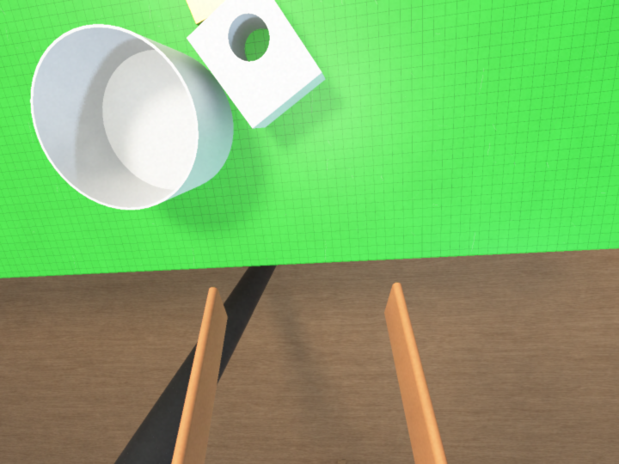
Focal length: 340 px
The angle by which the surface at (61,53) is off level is 90 degrees.
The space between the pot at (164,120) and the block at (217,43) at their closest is 1.1 centimetres.
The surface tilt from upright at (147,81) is 90 degrees.
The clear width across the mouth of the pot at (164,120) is 13.7 centimetres.
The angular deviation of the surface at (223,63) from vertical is 90 degrees.
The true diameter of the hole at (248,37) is 3.5 centimetres.
